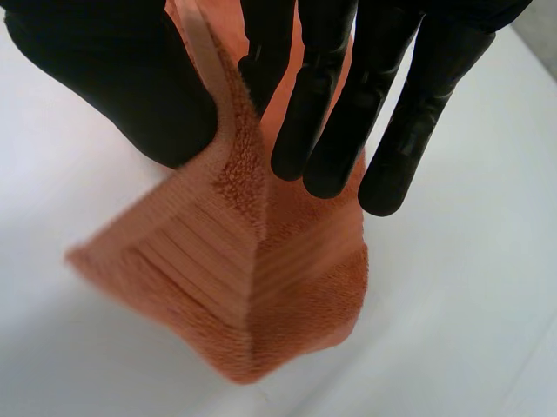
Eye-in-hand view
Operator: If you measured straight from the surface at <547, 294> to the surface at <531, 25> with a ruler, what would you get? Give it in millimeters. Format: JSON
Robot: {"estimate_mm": 444}
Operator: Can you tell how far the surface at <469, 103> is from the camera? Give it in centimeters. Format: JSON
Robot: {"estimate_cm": 42.3}
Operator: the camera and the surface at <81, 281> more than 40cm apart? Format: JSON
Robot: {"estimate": false}
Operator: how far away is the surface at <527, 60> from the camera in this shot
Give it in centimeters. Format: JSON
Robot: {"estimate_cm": 53.8}
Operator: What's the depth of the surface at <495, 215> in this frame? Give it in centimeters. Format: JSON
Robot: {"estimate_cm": 34.9}
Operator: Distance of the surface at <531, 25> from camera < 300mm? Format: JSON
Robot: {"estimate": false}
